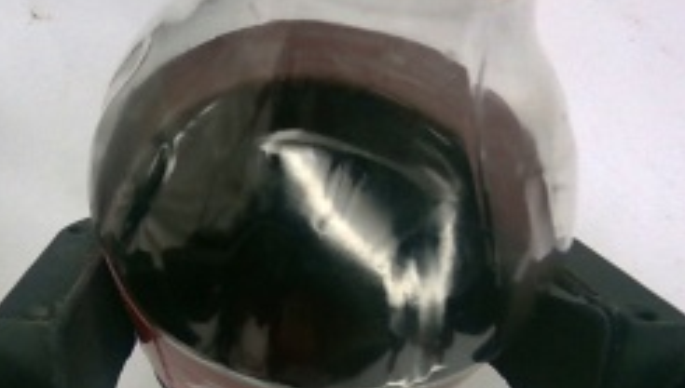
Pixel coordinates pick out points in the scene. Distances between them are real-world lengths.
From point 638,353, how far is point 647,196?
187 mm

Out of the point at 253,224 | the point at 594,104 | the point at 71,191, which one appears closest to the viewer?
the point at 253,224

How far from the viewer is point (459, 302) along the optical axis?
73 millimetres

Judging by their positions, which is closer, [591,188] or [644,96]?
[591,188]

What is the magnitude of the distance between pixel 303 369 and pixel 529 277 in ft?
0.108

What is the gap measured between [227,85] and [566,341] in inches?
2.20

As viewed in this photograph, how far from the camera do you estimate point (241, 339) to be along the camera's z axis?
69mm

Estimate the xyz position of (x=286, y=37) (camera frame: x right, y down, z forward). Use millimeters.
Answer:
(-7, -18, 70)

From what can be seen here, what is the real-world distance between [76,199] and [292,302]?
186mm

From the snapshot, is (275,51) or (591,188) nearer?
(275,51)

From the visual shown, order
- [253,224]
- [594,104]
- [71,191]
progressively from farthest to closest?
[594,104], [71,191], [253,224]

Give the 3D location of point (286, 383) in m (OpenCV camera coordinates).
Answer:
(-0.007, 0.022, 0.070)

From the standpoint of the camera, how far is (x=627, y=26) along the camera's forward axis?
0.294 metres

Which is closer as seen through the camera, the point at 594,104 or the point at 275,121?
the point at 275,121

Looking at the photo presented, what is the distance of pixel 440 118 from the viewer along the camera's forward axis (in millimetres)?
71

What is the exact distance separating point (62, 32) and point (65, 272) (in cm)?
23.2

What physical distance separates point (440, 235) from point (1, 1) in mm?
291

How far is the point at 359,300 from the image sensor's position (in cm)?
6.8

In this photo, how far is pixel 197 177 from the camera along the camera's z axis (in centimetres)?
6.9

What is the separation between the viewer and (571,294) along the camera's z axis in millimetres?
86

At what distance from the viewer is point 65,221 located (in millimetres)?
220

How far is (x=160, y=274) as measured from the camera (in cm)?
7.0

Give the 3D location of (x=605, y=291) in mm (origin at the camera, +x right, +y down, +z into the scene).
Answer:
(33, 13, 83)
